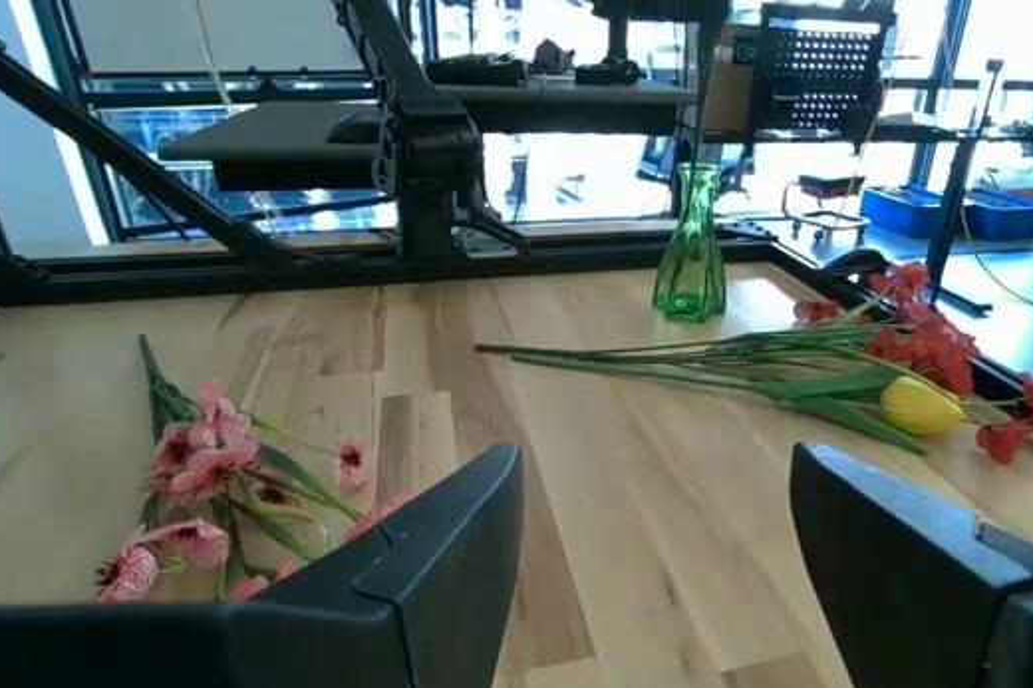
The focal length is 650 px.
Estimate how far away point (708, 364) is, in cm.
47.5
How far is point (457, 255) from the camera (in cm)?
62.6
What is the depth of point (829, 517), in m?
0.09
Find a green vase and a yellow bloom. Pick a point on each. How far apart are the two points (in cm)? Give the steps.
Green vase: pixel (688, 297), depth ~ 55.8 cm
Yellow bloom: pixel (922, 410), depth ~ 39.2 cm
Gap in the image plane ~ 14.9 cm
Depth gap = 55.8 - 39.2 = 16.6 cm
Straight-line distance = sqrt(gap in the image plane**2 + depth gap**2) = sqrt(14.9**2 + 16.6**2) = 22.3 cm
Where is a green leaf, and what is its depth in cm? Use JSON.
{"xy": [825, 408], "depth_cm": 41.6}
